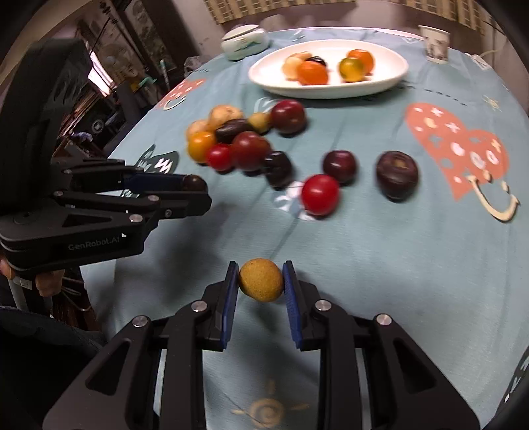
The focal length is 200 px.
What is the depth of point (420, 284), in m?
0.102
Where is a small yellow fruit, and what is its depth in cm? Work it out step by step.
Position in the image: (261, 279)
Opposite edges: (261, 257), (261, 302)
Size in the image = 302 − 257 = 45 px
Actual size ≈ 2.5 cm
Depth = focal length × actual size / size in the image = 200 × 2.5 / 45 = 11.1 cm
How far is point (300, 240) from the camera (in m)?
0.150
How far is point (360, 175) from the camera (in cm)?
15.7
